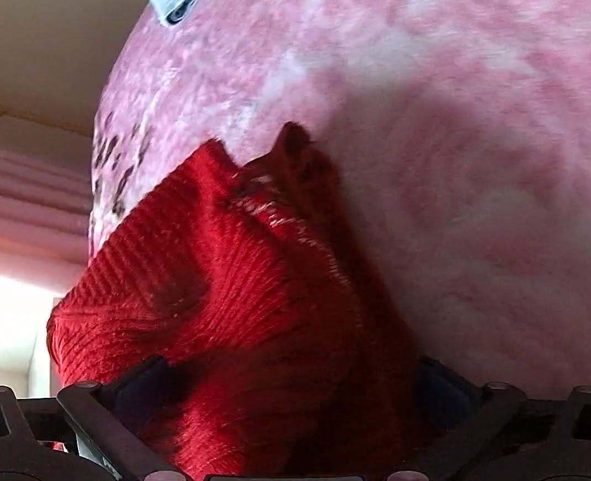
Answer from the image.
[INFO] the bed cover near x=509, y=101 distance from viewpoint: 5.1in
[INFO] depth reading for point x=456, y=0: 6.0in
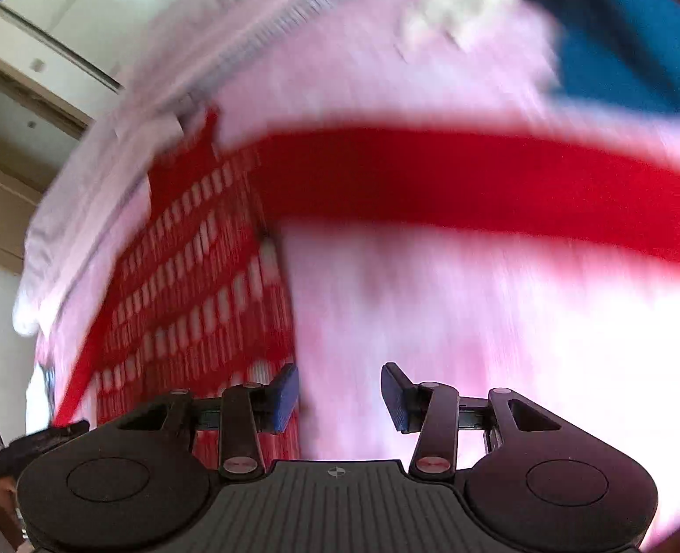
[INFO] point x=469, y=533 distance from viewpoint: 1.4in
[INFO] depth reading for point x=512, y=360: 5.8in
